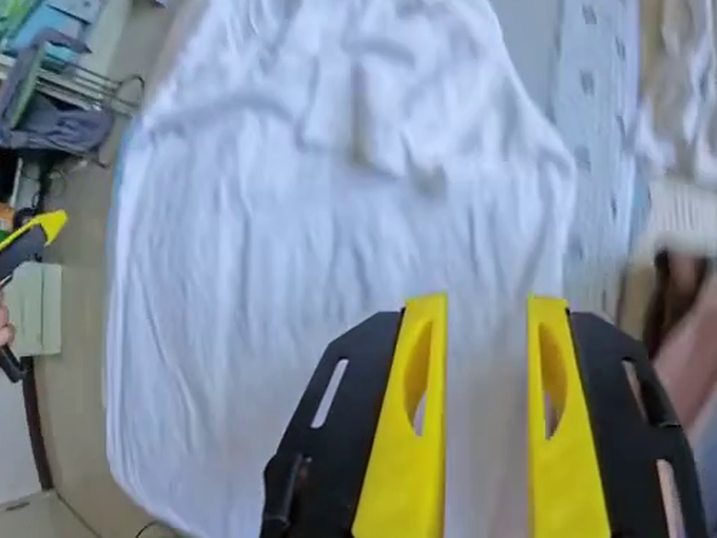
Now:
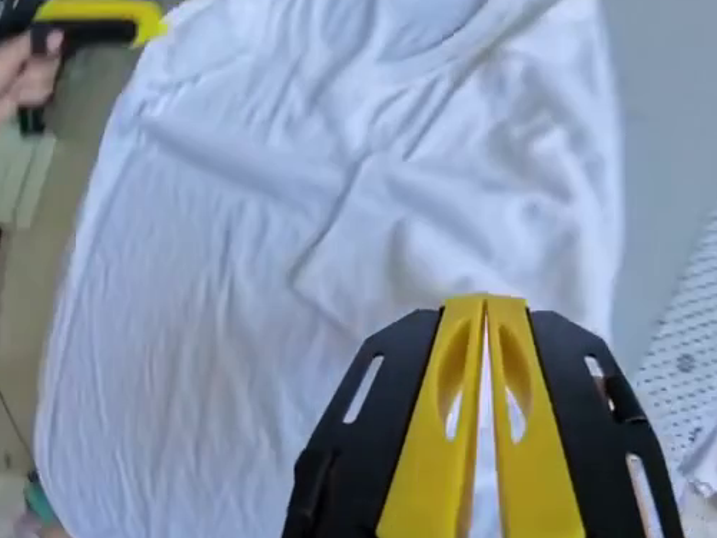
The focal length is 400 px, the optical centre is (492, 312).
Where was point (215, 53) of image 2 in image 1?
[194, 66]
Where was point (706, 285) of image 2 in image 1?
[579, 37]
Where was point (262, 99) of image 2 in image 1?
[242, 71]
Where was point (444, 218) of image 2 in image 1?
[388, 65]
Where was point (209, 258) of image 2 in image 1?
[230, 181]
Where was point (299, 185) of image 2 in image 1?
[286, 100]
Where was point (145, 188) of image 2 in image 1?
[164, 174]
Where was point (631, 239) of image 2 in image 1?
[513, 27]
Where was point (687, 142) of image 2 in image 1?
out of view
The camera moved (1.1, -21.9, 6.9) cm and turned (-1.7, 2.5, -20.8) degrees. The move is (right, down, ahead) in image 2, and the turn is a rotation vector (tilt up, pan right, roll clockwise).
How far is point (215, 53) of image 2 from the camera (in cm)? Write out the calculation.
In image 1: (194, 66)
Lens distortion: too large to triangulate
Depth by eye ≈ 32.3 cm
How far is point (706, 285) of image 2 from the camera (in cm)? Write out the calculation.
In image 1: (579, 37)
Lens distortion: too large to triangulate
Depth by eye ≈ 26.2 cm
